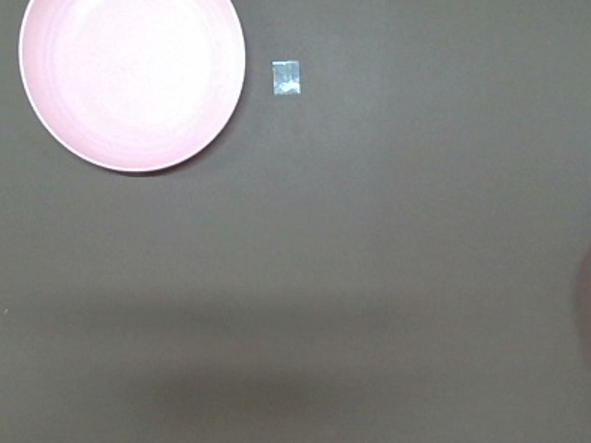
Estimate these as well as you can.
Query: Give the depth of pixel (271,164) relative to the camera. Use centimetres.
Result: About 55.4 centimetres.
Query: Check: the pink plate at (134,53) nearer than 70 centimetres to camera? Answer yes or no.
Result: yes
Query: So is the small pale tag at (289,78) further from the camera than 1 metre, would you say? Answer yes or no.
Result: no
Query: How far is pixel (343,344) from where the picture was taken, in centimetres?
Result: The depth is 57.1 centimetres.
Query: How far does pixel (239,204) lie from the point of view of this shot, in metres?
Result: That's 0.554 metres.
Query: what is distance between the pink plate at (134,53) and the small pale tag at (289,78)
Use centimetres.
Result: Approximately 14.3 centimetres.
